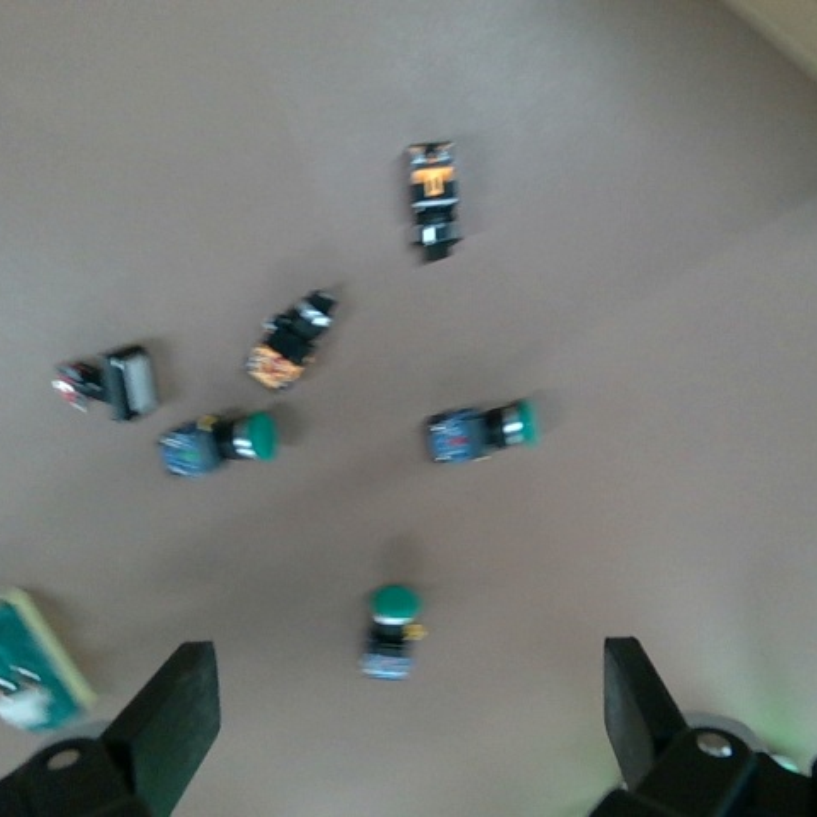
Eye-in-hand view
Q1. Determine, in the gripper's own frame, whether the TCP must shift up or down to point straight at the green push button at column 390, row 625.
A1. down

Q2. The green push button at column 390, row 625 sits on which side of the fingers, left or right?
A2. left

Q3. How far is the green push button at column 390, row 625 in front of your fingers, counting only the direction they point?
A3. 14 inches

